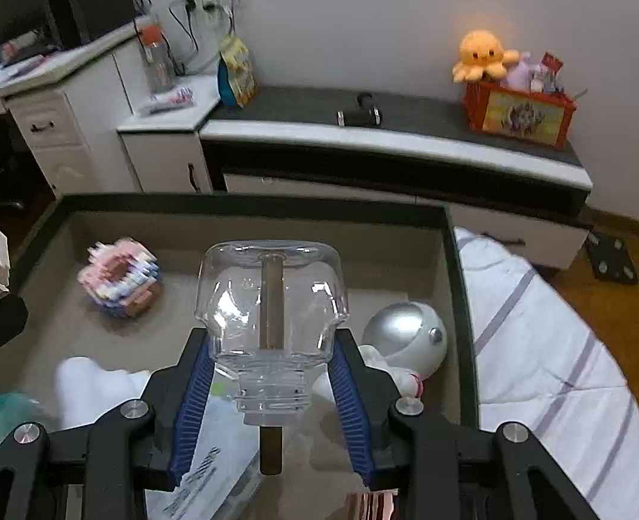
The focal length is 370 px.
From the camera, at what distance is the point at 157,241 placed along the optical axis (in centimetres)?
25.1

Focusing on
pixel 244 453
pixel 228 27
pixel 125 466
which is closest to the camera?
pixel 125 466

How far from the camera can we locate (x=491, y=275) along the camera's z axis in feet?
0.805

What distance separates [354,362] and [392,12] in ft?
3.883

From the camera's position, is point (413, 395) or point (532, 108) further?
point (532, 108)

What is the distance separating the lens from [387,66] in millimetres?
1090

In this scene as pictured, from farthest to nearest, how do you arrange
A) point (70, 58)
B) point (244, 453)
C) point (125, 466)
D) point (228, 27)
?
point (228, 27) > point (70, 58) > point (244, 453) > point (125, 466)

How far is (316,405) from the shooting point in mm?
189

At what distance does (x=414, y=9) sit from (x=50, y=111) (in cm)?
114.9

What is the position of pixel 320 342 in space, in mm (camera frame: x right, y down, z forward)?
(1, 27, 118)

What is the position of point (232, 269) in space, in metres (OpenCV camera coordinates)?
(-0.031, 0.004, 0.130)

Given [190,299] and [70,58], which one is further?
[70,58]

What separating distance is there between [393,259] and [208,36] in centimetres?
123.2

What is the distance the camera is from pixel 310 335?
11.9cm

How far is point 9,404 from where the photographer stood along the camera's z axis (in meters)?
0.138

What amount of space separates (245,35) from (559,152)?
43.20 inches

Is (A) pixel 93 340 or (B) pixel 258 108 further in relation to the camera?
(B) pixel 258 108

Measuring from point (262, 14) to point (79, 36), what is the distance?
0.609 metres

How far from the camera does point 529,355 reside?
0.202 meters

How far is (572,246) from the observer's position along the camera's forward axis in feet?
3.220

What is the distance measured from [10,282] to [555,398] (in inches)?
14.14

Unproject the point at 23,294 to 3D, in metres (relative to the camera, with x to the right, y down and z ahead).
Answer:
(-0.203, 0.026, 0.194)

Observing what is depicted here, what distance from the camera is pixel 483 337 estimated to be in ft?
0.701
